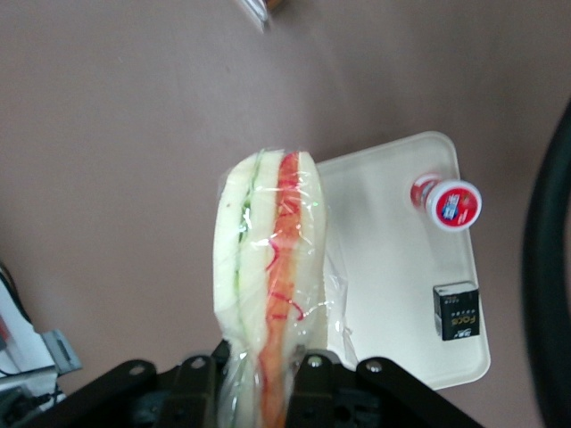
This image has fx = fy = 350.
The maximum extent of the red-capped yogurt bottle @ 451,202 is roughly 9 cm.
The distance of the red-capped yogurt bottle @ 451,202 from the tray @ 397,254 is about 13 cm.
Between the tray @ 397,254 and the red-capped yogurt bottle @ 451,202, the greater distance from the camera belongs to the tray.
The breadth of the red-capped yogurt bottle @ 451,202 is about 5 cm.
